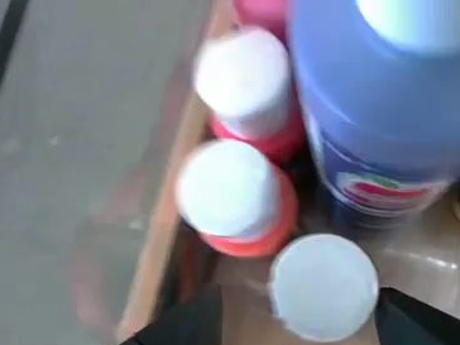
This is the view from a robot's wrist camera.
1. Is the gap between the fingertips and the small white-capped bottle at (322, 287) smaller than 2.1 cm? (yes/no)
yes
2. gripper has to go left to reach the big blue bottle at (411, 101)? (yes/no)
no
